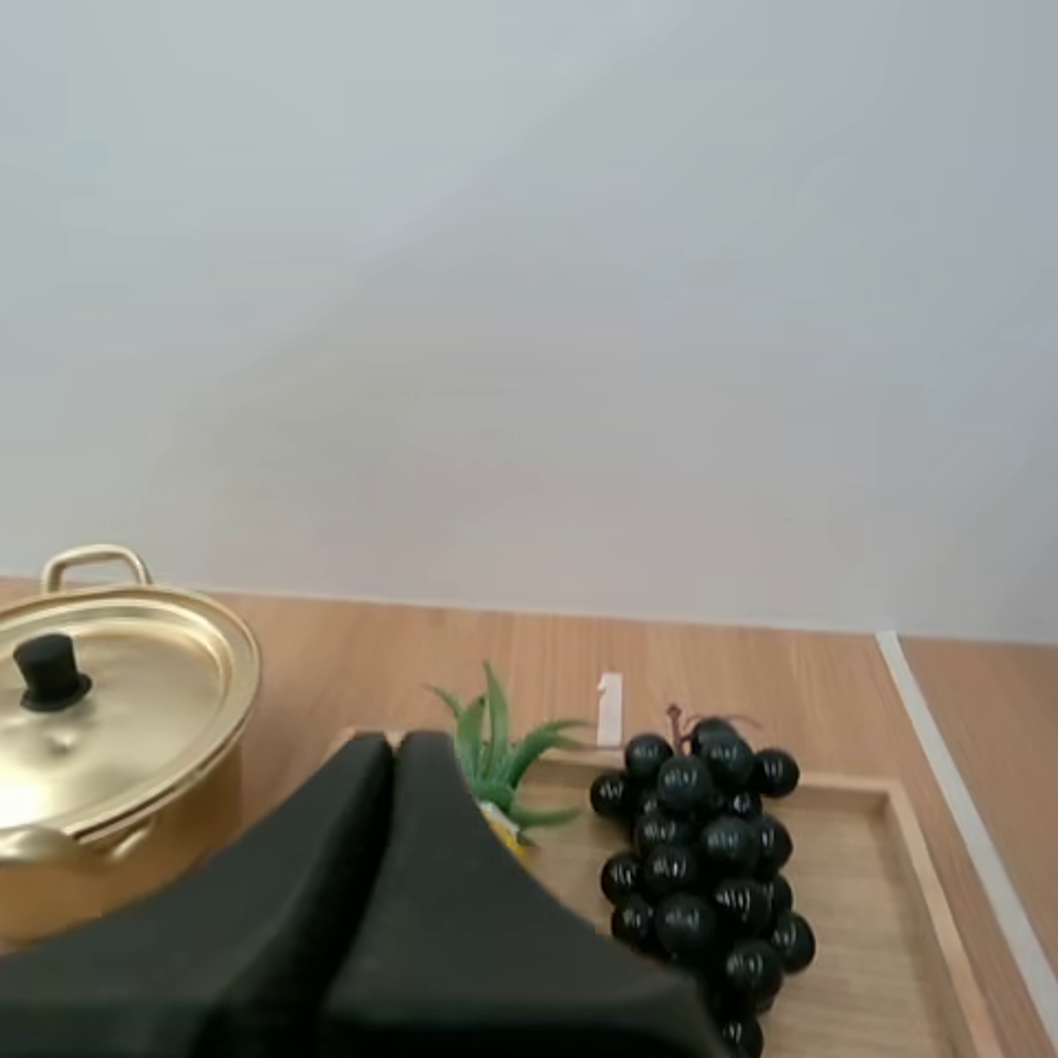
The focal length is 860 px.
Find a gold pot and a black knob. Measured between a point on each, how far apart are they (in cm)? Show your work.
Gold pot: pixel (40, 765), depth ≈ 32.5 cm
Black knob: pixel (45, 660), depth ≈ 34.1 cm
Offset across the image ≈ 3.9 cm
Depth offset = 34.1 - 32.5 = 1.6 cm
Distance = √(offset across the image² + depth offset²) = √(3.9² + 1.6²) = 4.2 cm
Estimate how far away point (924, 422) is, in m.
0.445
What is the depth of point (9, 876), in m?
0.296
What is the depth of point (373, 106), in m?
0.407
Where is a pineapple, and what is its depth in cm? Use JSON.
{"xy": [497, 761], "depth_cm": 34.4}
